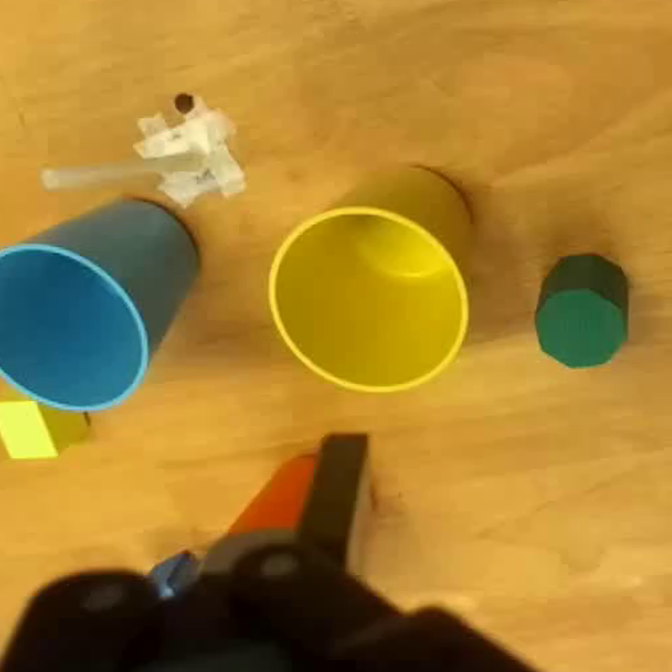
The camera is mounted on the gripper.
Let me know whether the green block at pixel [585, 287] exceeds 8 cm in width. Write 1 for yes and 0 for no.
0
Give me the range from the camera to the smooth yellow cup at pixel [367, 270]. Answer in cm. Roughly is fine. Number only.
44
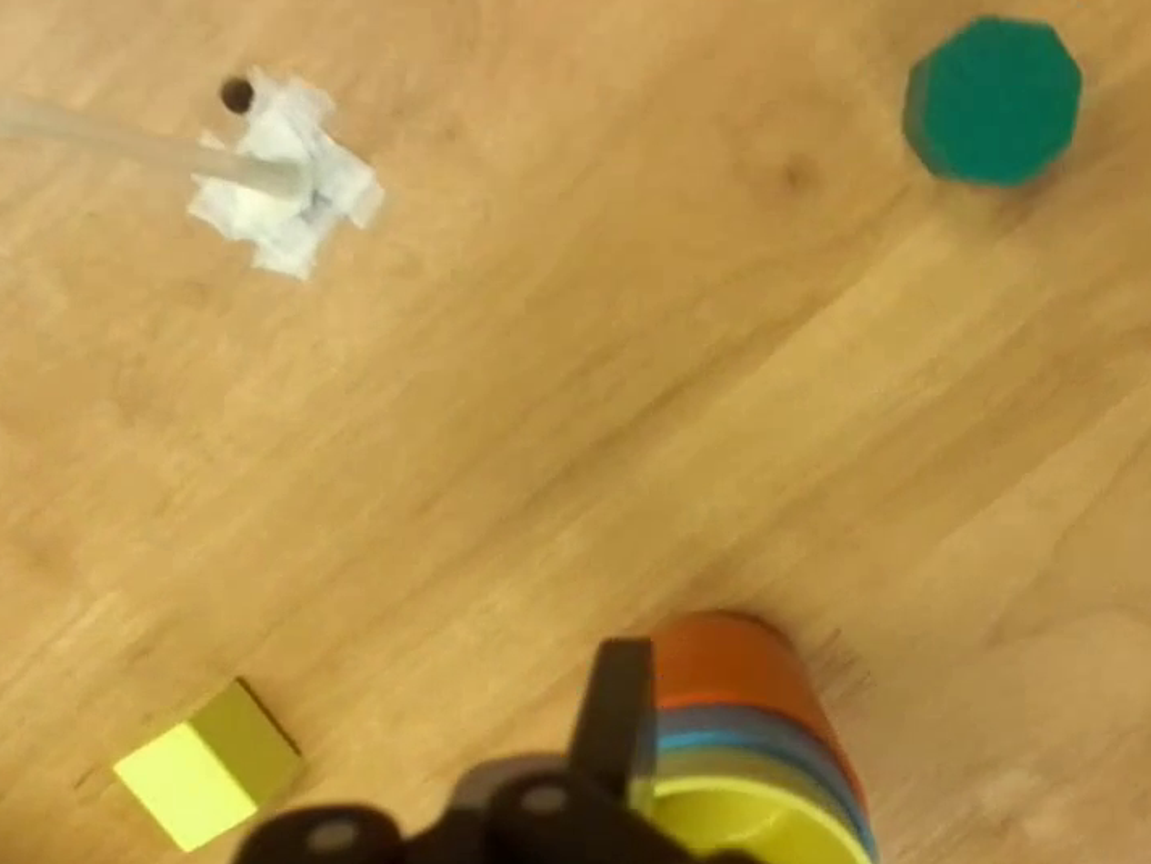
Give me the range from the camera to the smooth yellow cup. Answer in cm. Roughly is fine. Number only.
26
